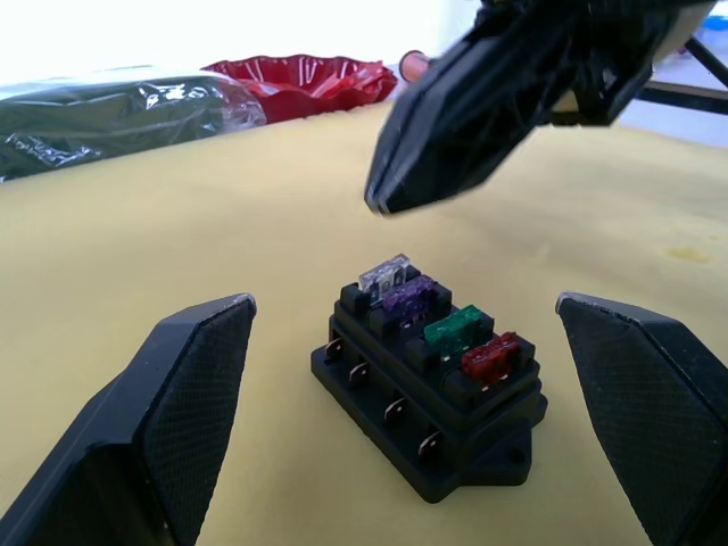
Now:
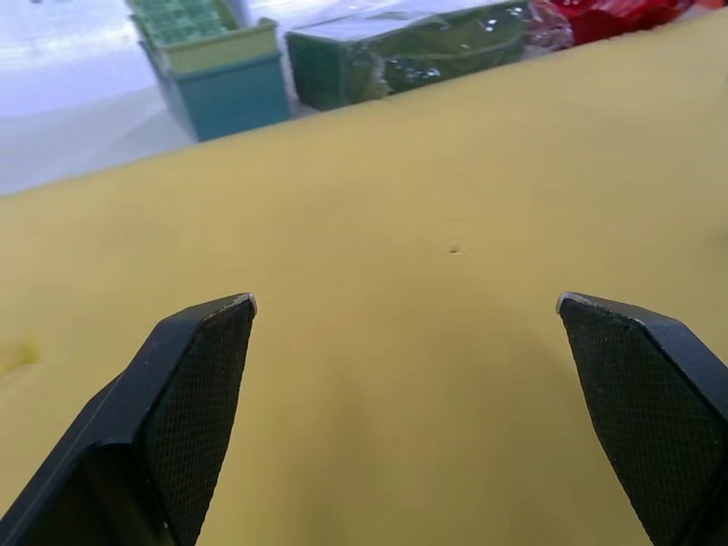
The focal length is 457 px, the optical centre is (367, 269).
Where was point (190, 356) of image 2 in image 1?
on the gripper
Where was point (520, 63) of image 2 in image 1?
[199, 141]
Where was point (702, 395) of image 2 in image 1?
on the gripper
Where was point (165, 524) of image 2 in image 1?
on the gripper
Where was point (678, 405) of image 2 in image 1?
on the gripper
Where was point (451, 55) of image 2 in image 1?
[98, 133]
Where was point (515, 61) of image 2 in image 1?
[194, 139]
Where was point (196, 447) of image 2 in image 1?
on the gripper
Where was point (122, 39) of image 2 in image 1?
out of view
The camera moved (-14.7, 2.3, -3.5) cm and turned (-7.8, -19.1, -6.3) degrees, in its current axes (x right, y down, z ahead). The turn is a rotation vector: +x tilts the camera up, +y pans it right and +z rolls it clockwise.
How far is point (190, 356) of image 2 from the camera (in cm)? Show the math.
In image 1: it moves with the camera, so can't triangulate
Estimated depth ≈ 6.9 cm
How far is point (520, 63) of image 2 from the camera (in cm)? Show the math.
In image 1: (199, 141)
Lens distortion: small
With the camera's turn undone = (199, 141) rotated by (7.8, 19.1, 6.3) degrees = (372, 71)
Disparity in x = 372 − 520 = -148 px
Pixels from centre = 372 − 367 = 5 px
Depth = (focal length × move right − pixels from centre × move ahead) ÷ disparity = (457 × (-14.7) − 5 × (-3.5)) ÷ (-148) = (-6717.9 − (-17.5)) ÷ (-148) = -6700.4 ÷ (-148) = 45.3 cm
